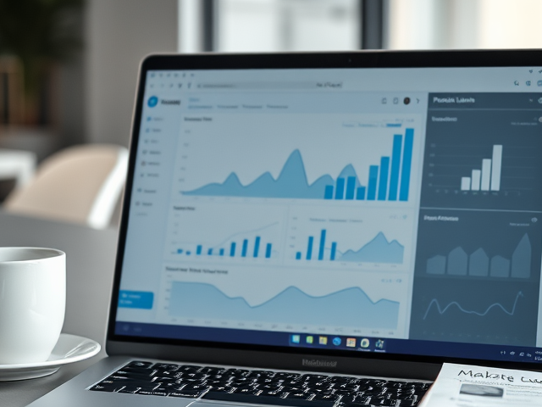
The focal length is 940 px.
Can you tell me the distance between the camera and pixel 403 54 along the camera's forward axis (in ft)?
2.81

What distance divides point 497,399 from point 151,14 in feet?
13.6

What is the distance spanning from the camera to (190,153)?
90 centimetres

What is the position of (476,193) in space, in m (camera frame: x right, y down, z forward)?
(0.18, -0.01, 0.80)

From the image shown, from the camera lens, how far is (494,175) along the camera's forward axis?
80cm

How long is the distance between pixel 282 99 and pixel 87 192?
147 cm

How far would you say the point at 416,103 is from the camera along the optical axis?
839 millimetres

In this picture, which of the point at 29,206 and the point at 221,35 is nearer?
the point at 29,206

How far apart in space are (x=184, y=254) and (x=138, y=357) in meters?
0.10

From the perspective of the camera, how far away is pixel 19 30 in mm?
5045

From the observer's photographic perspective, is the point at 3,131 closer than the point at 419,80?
No

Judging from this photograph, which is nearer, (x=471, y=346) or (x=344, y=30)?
(x=471, y=346)

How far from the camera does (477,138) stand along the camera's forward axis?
2.66 feet

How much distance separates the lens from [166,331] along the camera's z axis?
85 cm

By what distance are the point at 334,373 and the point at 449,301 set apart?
116mm

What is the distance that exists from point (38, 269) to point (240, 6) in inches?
150

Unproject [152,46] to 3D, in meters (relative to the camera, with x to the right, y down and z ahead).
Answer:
(-0.57, -0.75, 4.55)

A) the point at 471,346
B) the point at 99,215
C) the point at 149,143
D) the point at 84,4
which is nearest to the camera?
the point at 471,346

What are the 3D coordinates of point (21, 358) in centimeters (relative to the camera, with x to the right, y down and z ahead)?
(-22, 13, 81)

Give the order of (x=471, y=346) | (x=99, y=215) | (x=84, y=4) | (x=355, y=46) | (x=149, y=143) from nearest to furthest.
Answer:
(x=471, y=346), (x=149, y=143), (x=99, y=215), (x=355, y=46), (x=84, y=4)

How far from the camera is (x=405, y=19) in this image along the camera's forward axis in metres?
3.70

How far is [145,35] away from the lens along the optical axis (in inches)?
181

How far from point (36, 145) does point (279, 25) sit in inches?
62.6
